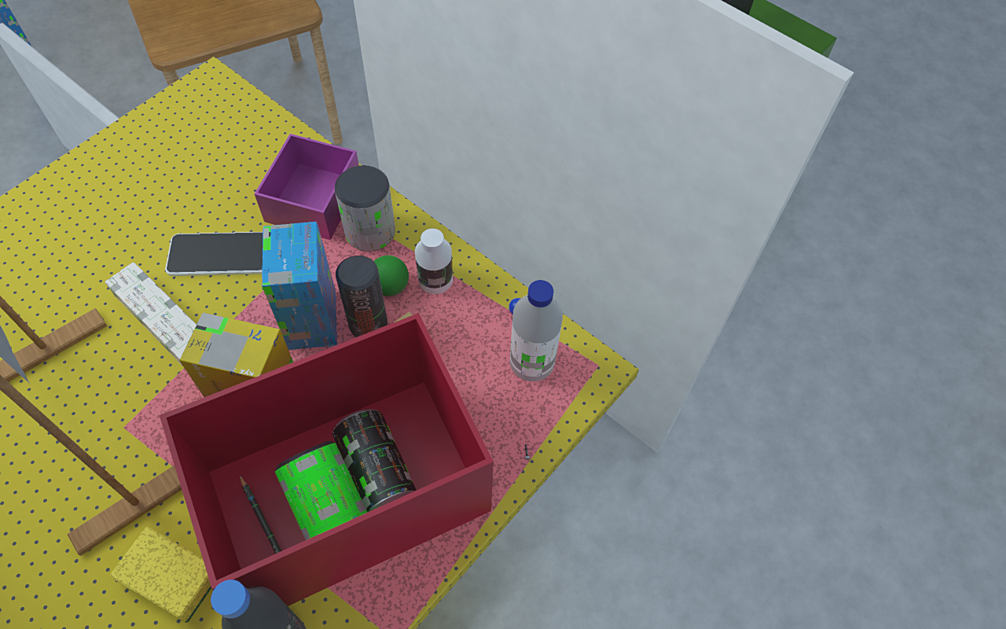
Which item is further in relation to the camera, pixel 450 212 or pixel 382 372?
pixel 450 212

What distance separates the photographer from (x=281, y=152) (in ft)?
3.992

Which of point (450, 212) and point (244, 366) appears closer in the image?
point (244, 366)

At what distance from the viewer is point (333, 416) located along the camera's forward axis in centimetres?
106.3

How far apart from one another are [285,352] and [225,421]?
0.341 feet

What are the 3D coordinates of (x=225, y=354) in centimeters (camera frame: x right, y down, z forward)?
(-31.1, 4.5, 93.5)

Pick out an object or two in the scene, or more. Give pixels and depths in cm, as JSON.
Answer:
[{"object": "can", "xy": [365, 207], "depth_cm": 112.0}, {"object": "sponge", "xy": [164, 574], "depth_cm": 94.2}]

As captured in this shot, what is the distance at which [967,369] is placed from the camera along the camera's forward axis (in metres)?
2.178

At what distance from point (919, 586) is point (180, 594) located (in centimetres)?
164.8

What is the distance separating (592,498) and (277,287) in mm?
1191

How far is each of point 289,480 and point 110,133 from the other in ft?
2.357

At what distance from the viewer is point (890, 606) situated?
186.6 centimetres

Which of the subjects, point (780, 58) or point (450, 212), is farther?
point (450, 212)

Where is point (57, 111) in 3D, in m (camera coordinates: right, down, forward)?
(-1.186, -0.541, 2.220)

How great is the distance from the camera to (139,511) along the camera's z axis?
3.268ft

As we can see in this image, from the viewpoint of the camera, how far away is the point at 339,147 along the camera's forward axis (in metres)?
1.224

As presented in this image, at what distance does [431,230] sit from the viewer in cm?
110.8

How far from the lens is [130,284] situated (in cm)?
112.7
